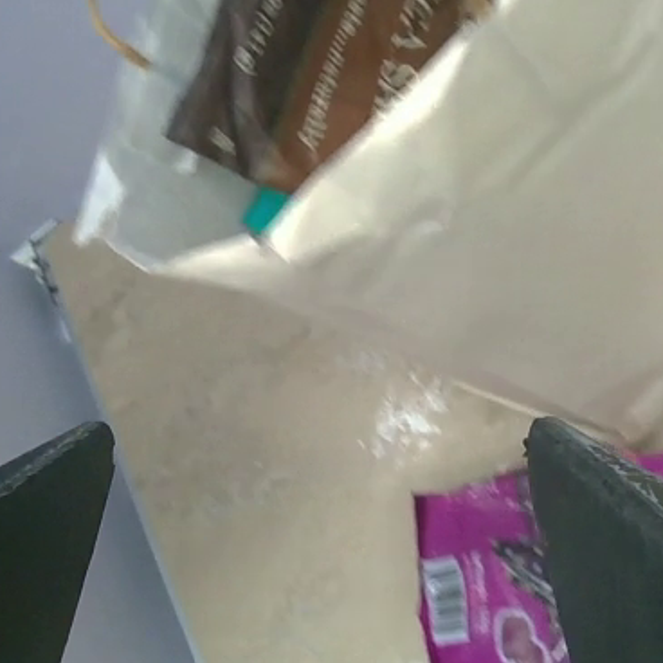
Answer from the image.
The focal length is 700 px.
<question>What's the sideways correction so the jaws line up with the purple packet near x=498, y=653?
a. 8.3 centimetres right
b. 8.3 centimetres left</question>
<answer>a. 8.3 centimetres right</answer>
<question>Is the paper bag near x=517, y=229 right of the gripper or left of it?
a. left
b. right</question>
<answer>b. right</answer>
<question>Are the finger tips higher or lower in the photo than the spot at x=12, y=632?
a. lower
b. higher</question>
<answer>b. higher</answer>
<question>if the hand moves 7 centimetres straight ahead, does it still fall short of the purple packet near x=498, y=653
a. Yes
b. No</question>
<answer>b. No</answer>
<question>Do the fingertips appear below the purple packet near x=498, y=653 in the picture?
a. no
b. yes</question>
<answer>a. no</answer>
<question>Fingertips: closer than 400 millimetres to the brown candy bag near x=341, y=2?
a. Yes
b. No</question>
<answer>a. Yes</answer>
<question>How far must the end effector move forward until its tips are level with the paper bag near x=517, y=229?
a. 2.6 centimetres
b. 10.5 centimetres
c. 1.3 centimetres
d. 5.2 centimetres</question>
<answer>b. 10.5 centimetres</answer>
